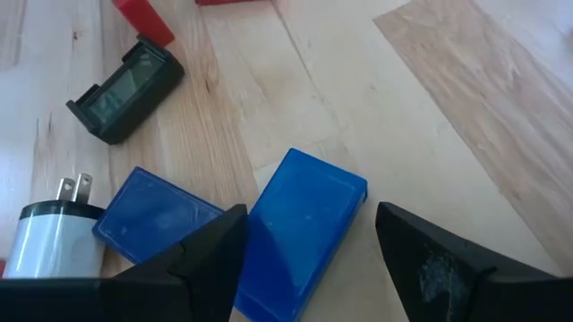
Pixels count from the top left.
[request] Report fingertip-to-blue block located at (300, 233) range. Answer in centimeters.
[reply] 1.4
